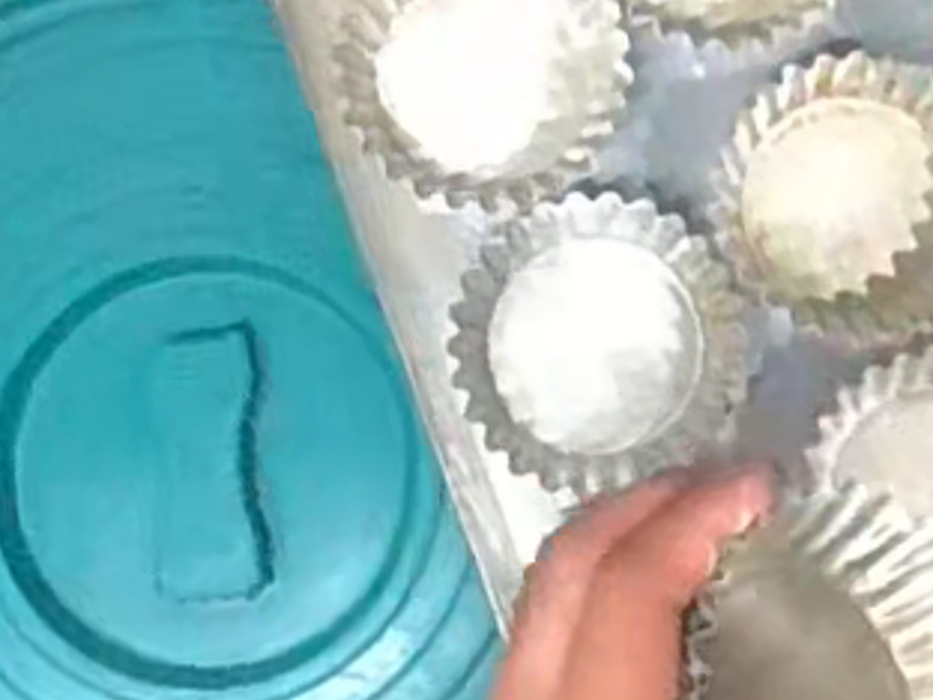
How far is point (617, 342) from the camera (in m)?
0.569
